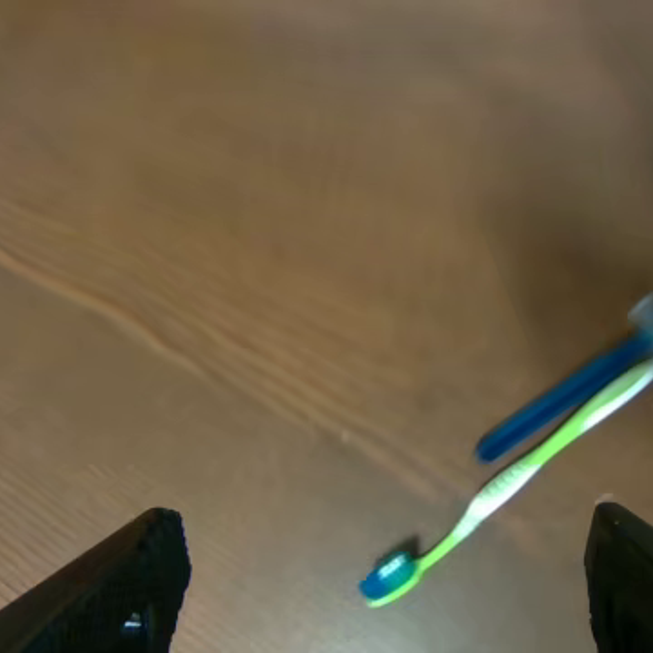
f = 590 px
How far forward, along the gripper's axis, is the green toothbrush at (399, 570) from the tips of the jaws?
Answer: 5.4 in
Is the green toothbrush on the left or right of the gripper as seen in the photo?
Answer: right
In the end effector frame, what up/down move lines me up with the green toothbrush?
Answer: 6.4 in down
